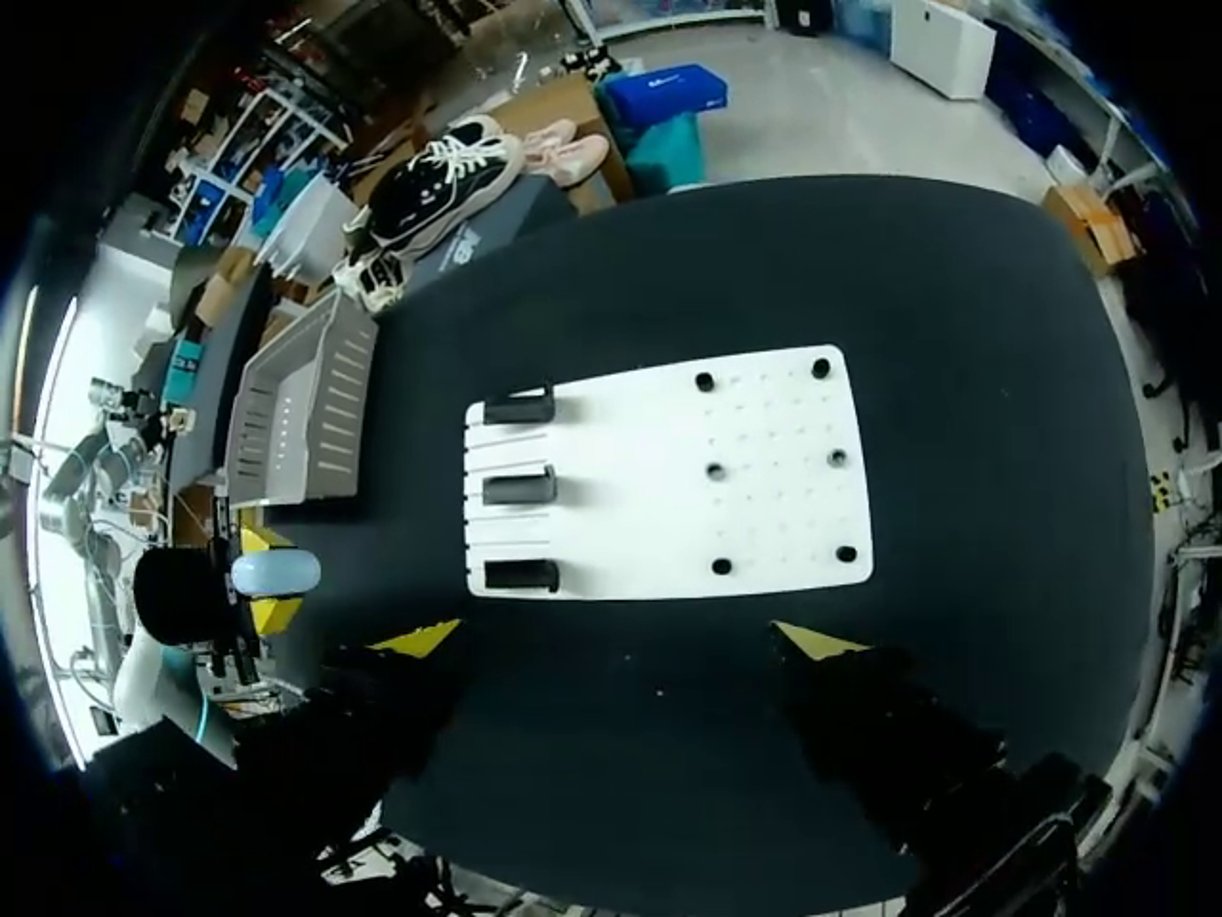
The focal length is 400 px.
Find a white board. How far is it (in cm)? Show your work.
Position in the image: (638, 524)
Edge pixels: (652, 369), (673, 597)
Size in pixels = sqrt((673 - 652)^2 + (597 - 369)^2) = 229 px
True size ≈ 15.8 cm
Distance from the camera = focal length * true size / size in pixels = 400 * 15.8 / 229 = 27.6 cm
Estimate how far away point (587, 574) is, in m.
0.276
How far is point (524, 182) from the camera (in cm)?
53.3
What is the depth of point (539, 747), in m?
0.279
